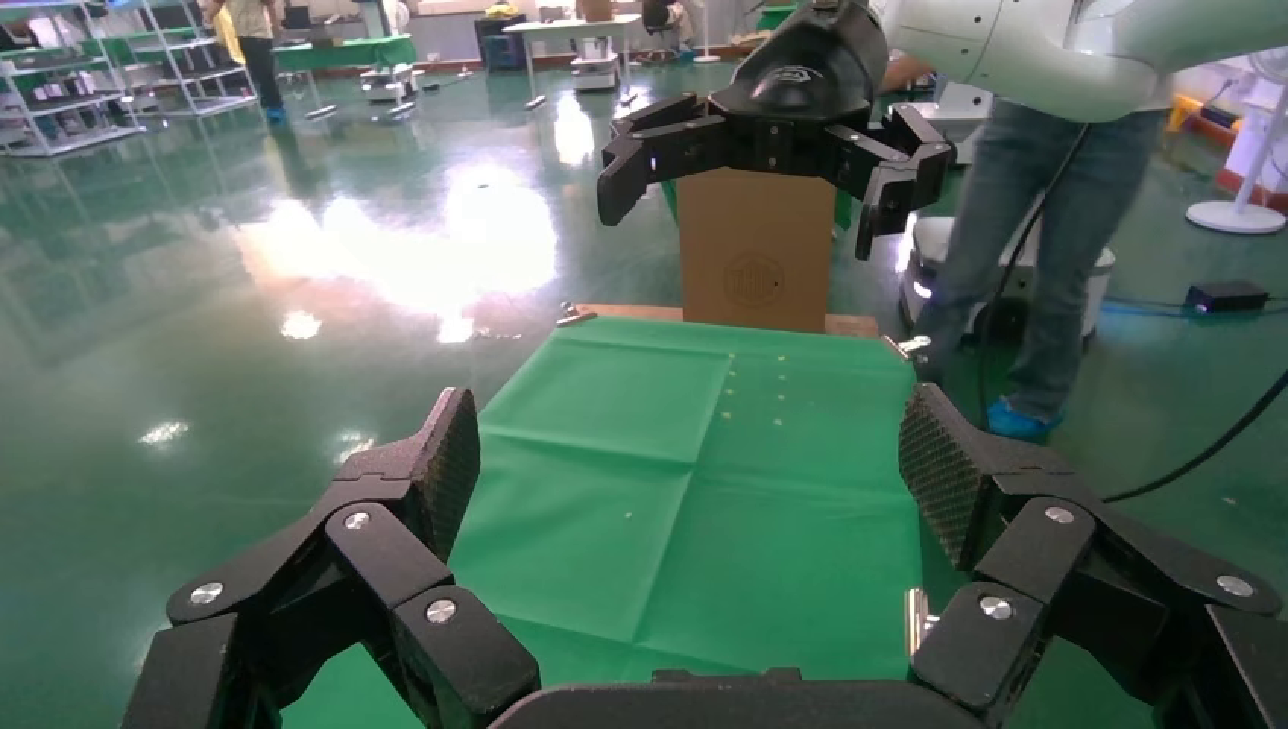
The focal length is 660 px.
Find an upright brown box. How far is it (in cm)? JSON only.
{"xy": [754, 251], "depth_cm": 166.2}
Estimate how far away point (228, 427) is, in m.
2.10
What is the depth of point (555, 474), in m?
0.81
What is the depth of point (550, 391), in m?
0.96
